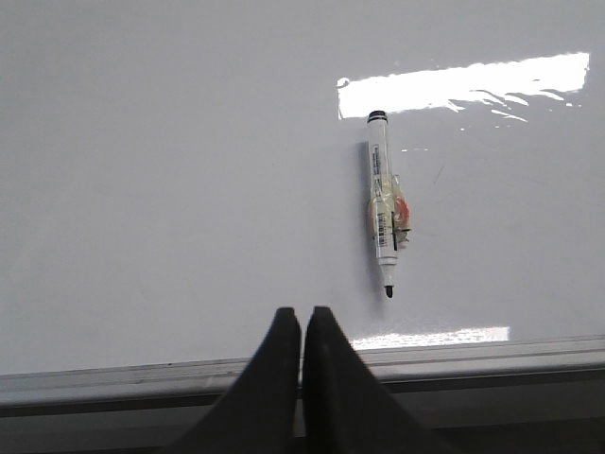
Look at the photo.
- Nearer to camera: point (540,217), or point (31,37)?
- Point (540,217)
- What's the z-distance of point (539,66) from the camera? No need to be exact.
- 38cm
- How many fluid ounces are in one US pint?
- 16 US fluid ounces
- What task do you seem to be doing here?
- I may be about to reach for the pen-like object on the pale surface, though the photo alone doesn't make the task certain.
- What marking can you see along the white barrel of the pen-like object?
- There is small dark printing running along its barrel.
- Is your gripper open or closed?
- It looks closed or nearly closed, with only a thin gap between the dark fingers.
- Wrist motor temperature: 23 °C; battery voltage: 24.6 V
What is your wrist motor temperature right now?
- My wrist motor temperature is 23 °C.
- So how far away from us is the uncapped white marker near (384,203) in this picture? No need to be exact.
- 33cm
